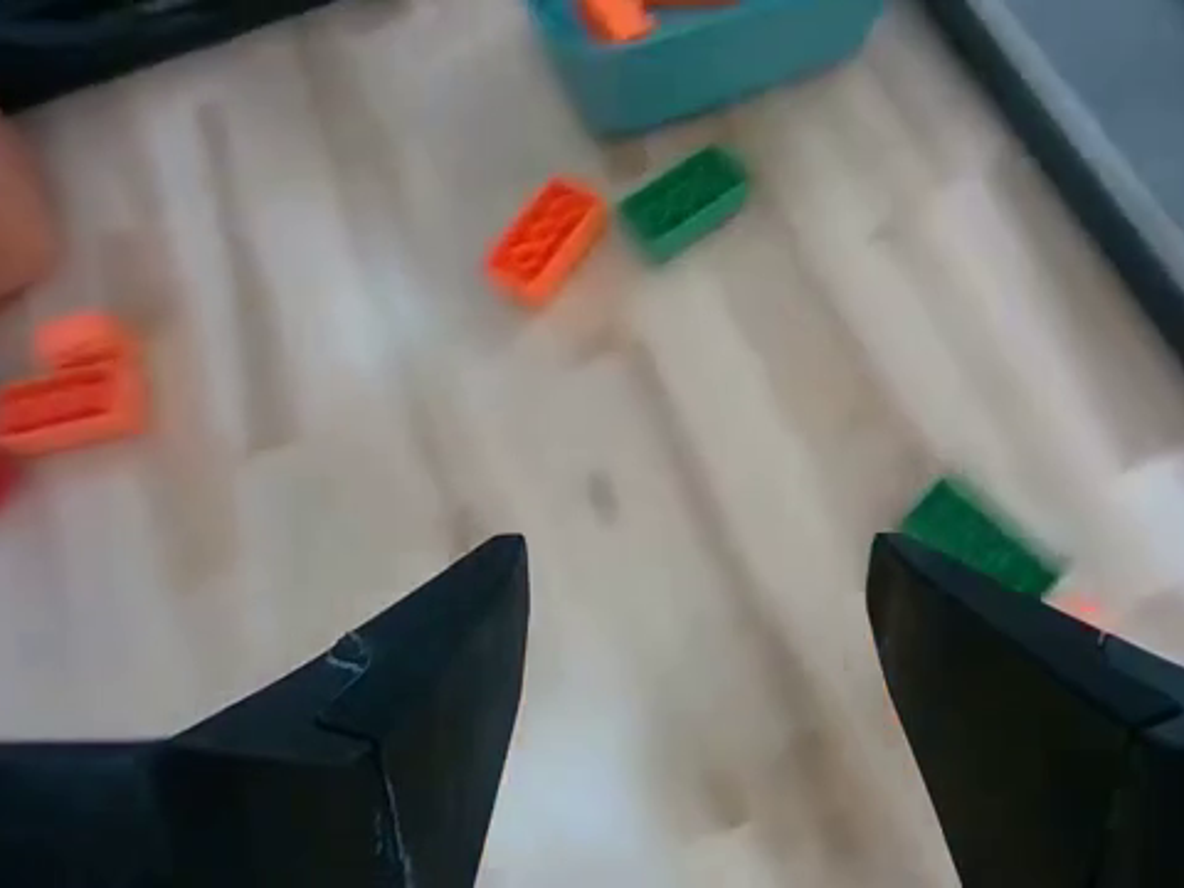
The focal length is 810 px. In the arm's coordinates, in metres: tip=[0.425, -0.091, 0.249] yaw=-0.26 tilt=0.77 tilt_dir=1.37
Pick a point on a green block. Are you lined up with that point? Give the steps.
Green block: at (691, 198)
Spot straight below the gripper: (704, 715)
Gap right in the image ≈ 0.001 m
Gap up in the image ≈ 0.248 m
Image right, in the arm's axes = (cos(yaw), sin(yaw)) = (cos(-0.26), sin(-0.26)) = (0.966, -0.257)
Image up, in the arm's axes = (-sin(yaw), cos(yaw)) = (0.257, 0.966)
Move = gap right · image right + gap up · image up = 0.001 · (0.966, -0.257) + 0.248 · (0.257, 0.966) = (0.065, 0.239) m
New position = tip + move = (0.425, -0.091) + (0.065, 0.239) = (0.490, 0.148) m
Length of the move = √(0.065² + 0.239²) = 0.248 m
Lined up (within 0.02 m)? 0.248 ≥ 0.02, so no
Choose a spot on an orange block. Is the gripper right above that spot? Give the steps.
Orange block: at (556, 230)
Spot straight below the gripper: (704, 715)
Gap right in the image ≈ -0.068 m
Gap up in the image ≈ 0.232 m
Image right, in the arm's axes = (cos(yaw), sin(yaw)) = (cos(-0.26), sin(-0.26)) = (0.966, -0.257)
Image up, in the arm's axes = (-sin(yaw), cos(yaw)) = (0.257, 0.966)
Move = gap right · image right + gap up · image up = -0.068 · (0.966, -0.257) + 0.232 · (0.257, 0.966) = (-0.006, 0.242) m
New position = tip + move = (0.425, -0.091) + (-0.006, 0.242) = (0.419, 0.151) m
Length of the move = √((-0.006)² + 0.242²) = 0.242 m
Lined up (within 0.02 m)? 0.242 ≥ 0.02, so no
